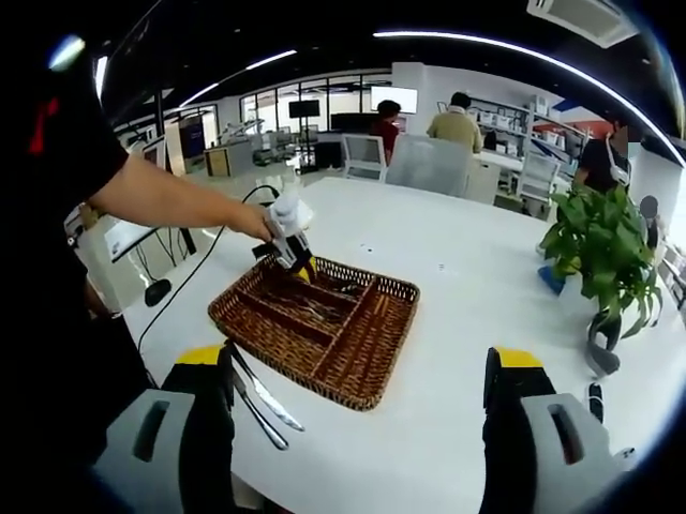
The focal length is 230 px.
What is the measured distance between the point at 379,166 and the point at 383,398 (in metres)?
2.16

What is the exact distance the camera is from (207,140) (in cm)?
504.4

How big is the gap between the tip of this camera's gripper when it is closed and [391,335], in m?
0.28

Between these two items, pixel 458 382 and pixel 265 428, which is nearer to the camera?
pixel 265 428

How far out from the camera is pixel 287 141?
5262 millimetres

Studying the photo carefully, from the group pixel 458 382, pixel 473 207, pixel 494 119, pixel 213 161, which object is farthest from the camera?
pixel 213 161

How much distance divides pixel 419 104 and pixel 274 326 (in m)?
5.33

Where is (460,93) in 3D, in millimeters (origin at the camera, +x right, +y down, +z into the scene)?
(1042, -1551, 1656)

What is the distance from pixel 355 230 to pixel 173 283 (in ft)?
1.93

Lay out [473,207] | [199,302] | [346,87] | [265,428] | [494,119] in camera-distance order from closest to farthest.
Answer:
1. [265,428]
2. [199,302]
3. [473,207]
4. [494,119]
5. [346,87]

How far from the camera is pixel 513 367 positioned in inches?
2.74

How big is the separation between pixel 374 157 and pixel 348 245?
1763 mm

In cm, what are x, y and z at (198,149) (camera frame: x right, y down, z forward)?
(-453.8, -294.3, 493.7)

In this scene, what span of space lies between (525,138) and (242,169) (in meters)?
6.14

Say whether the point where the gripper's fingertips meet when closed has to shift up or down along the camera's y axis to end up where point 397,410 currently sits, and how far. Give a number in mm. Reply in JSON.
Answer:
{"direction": "down", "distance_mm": 183}

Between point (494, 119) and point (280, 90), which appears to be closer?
point (494, 119)

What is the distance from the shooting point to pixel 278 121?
529.7 cm

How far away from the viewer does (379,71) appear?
14.182 feet

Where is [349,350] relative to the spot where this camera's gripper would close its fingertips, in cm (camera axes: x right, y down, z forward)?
(-2.0, 11.5, 23.0)

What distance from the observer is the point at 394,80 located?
406.9 cm

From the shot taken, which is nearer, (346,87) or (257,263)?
(257,263)

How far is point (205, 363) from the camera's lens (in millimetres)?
76

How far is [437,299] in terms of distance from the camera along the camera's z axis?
46.0 centimetres

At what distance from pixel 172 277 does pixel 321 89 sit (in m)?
6.29

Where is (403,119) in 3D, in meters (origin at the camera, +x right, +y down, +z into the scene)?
(0.659, -1.776, 2.646)

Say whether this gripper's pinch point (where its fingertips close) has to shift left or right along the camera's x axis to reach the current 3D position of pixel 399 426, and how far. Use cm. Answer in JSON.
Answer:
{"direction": "right", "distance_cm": 5.2}

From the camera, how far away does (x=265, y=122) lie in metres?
5.23
